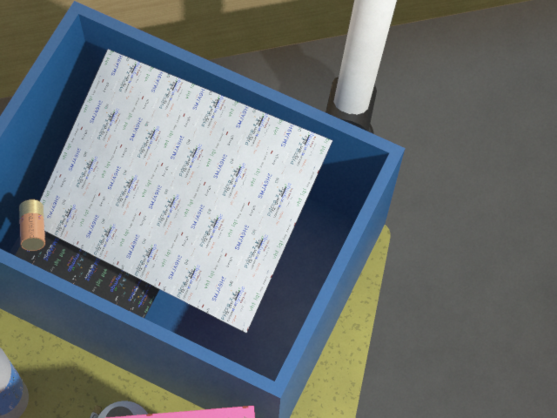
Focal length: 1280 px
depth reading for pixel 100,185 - 4.5 ft
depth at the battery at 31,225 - 4.5 ft
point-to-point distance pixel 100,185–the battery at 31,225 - 0.3 ft
